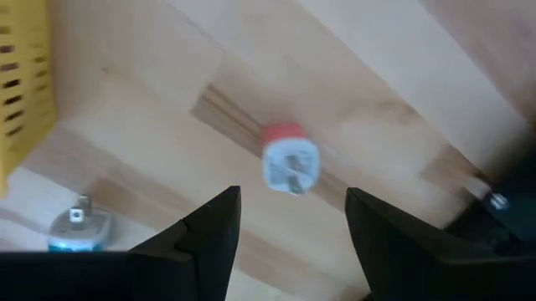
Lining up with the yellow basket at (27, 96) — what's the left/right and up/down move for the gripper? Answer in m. left: 0.121 m, up: 0.036 m
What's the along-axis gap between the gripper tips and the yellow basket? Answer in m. about 0.028 m
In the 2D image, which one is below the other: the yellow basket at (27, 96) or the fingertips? the fingertips
